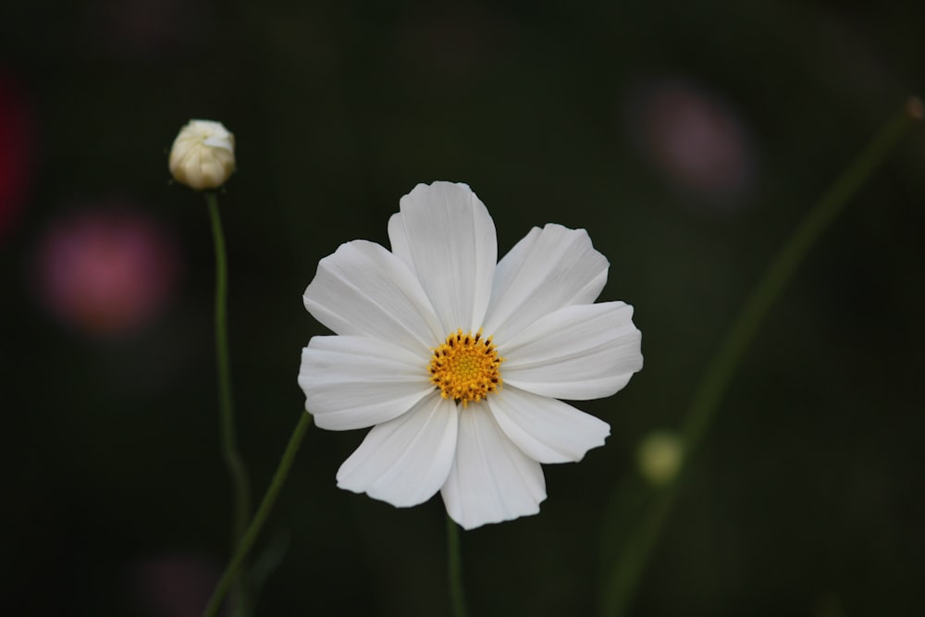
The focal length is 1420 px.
Distance (the flower disc florets near (466, 367), the white petal near (448, 251))	0.024m
sensor-to-white cosmos flower near (462, 357) distance	0.281m
the spot at pixel (382, 357) depth value	0.276m
the flower disc florets camera distance	0.283m
